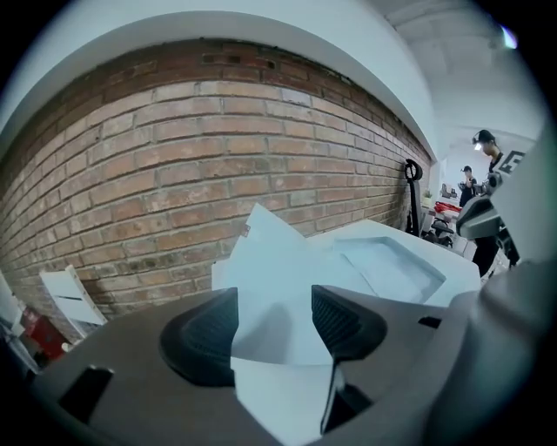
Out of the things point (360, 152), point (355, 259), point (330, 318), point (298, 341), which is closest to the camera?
point (330, 318)

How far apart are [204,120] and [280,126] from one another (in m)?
0.21

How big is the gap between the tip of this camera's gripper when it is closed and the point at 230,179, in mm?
315

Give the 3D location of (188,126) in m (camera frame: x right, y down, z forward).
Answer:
(-0.220, -0.246, 0.250)

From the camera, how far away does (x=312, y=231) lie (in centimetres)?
51.5

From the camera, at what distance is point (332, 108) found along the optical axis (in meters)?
0.39

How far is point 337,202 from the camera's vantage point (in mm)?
528

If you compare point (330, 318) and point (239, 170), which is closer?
point (330, 318)

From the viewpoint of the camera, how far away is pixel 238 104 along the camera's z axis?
0.915 feet

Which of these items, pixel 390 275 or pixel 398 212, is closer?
pixel 390 275

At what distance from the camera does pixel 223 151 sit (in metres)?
0.31

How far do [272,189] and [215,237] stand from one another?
22.5 centimetres

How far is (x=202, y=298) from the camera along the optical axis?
2.51 inches

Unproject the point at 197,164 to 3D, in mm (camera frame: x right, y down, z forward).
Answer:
(-201, -153, 290)

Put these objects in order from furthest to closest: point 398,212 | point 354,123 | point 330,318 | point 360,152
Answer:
point 398,212 → point 360,152 → point 354,123 → point 330,318

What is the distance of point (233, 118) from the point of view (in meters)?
0.29

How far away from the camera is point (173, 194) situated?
0.940 ft

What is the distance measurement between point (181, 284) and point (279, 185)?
459 millimetres

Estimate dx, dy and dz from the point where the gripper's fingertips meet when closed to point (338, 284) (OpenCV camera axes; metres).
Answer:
(0.141, 0.089, 0.165)

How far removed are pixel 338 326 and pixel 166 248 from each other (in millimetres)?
434

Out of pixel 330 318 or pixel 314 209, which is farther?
pixel 314 209

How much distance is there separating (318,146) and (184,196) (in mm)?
458

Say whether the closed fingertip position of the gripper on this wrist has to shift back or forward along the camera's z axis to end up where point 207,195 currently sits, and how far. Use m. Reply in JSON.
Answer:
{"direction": "forward", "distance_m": 0.215}

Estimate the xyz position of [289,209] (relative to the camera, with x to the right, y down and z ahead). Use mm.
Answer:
(47, -49, 440)

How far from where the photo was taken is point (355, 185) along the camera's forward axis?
1.804 ft

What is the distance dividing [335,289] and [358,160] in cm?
65.3

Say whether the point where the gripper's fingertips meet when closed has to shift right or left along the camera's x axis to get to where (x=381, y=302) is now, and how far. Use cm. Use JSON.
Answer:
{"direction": "right", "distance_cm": 4.1}
